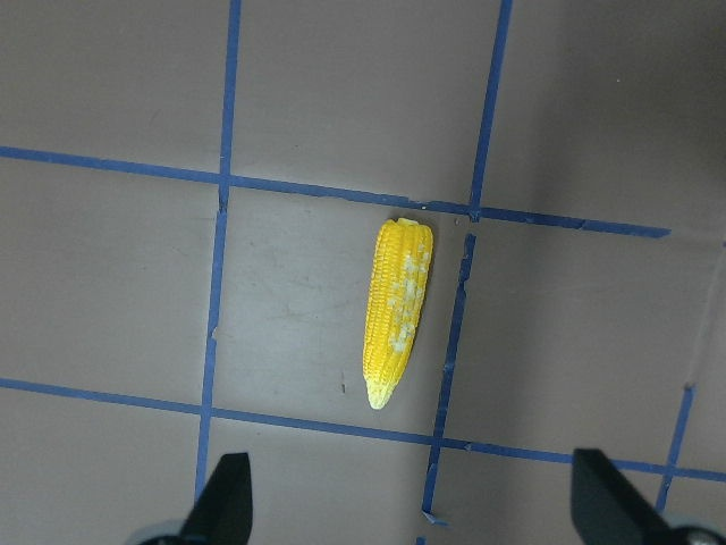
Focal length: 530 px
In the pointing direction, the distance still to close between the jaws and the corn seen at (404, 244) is 0.309 m.
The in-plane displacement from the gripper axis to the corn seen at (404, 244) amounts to 0.019 m to the right and 0.049 m up.
